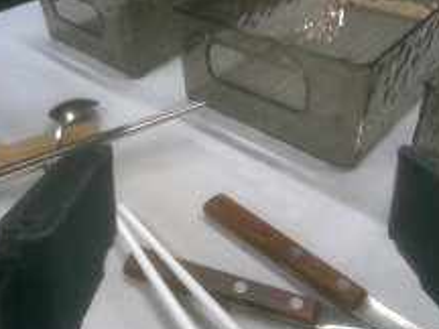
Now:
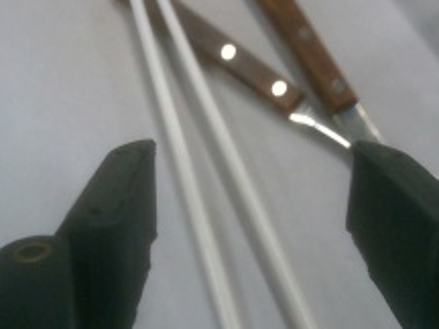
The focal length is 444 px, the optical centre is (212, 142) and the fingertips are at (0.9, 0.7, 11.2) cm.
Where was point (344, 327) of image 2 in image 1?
out of view
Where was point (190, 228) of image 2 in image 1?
out of view
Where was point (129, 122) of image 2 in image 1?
out of view
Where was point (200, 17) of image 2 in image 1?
[206, 266]
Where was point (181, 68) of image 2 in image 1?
[205, 316]
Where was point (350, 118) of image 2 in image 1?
[368, 310]
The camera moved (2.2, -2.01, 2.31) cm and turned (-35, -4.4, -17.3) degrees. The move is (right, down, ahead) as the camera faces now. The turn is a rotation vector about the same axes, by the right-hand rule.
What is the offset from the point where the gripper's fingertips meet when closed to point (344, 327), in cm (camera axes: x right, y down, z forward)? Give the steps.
Same point in image 1: out of view, so can't triangulate
Estimated depth ~ 16.9 cm
Right of the camera = (x - centre x) * depth / focal length = (344 - 212) * 16.9 / 444 = 5.0 cm
Down from the camera = (y - centre y) * depth / focal length = (327 - 142) * 16.9 / 444 = 7.0 cm
Offset = (right, down, depth) - fingertips = (5.0, 7.0, 16.9) - (0.9, 0.7, 11.2) = (4.1, 6.3, 5.7) cm
Between the fingers? no
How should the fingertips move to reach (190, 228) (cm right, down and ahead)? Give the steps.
Same point in image 1: out of view, so can't triangulate
Estimated depth ~ 17.7 cm
Right of the camera = (x - centre x) * depth / focal length = (190 - 212) * 17.7 / 444 = -0.9 cm
Down from the camera = (y - centre y) * depth / focal length = (228 - 142) * 17.7 / 444 = 3.4 cm
Offset = (right, down, depth) - fingertips = (-0.9, 3.4, 17.7) - (0.9, 0.7, 11.2) = (-1.8, 2.7, 6.5) cm
Between the fingers? no
